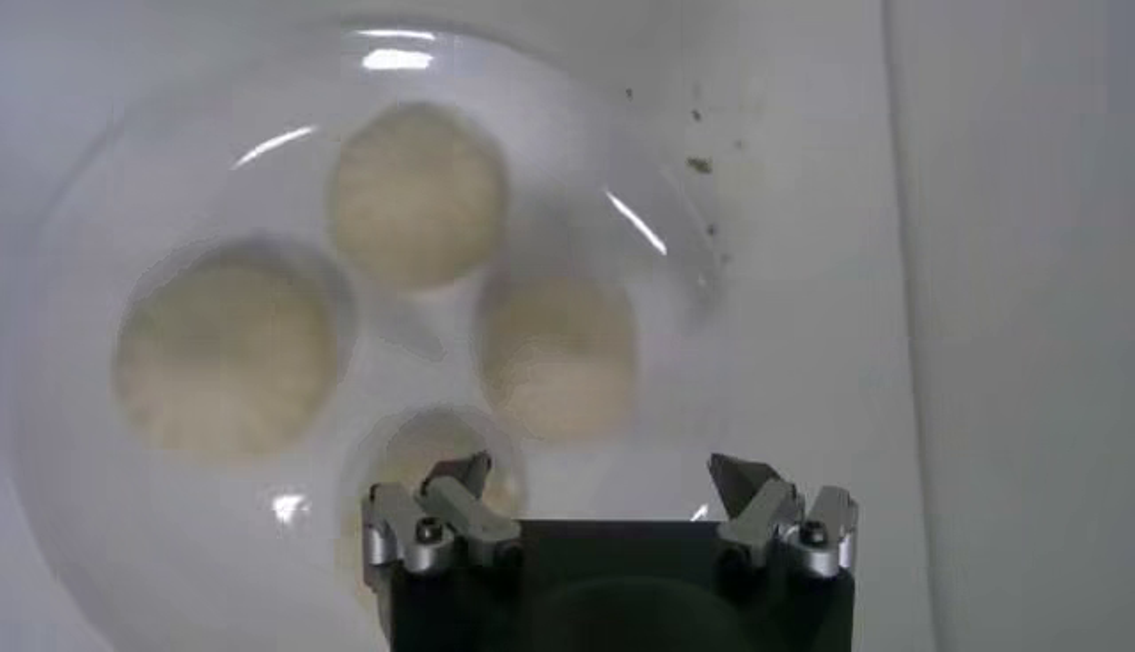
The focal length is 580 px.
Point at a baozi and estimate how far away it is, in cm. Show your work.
Location: (421, 194)
Edges: (416, 103), (416, 289)
Apparent size = 289 - 103 = 186 px
Physical size ≈ 8.8 cm
Depth = focal length * physical size / apparent size = 580 * 8.8 / 186 = 27.4 cm
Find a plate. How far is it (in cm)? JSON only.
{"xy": [107, 213], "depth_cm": 23.2}
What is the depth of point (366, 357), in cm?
27.0
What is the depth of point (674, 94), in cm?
32.1
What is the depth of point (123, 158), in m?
0.233
